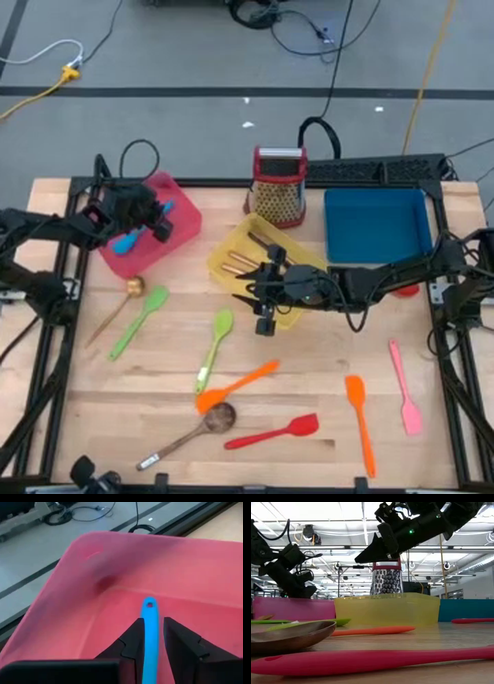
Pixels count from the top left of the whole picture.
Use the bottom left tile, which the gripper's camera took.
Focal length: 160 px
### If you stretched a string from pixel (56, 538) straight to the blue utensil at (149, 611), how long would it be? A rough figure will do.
1.78 m.

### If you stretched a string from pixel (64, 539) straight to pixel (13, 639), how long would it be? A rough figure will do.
1.73 m.

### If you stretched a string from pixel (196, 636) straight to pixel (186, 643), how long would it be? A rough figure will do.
0.01 m.

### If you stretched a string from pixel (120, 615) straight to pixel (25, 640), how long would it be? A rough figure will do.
0.08 m.

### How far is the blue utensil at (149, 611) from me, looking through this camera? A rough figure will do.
0.15 m.

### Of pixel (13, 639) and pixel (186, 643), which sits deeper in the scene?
Pixel (13, 639).

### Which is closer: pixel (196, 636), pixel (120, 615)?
Pixel (196, 636).

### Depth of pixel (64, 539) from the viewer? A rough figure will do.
1.66 m.

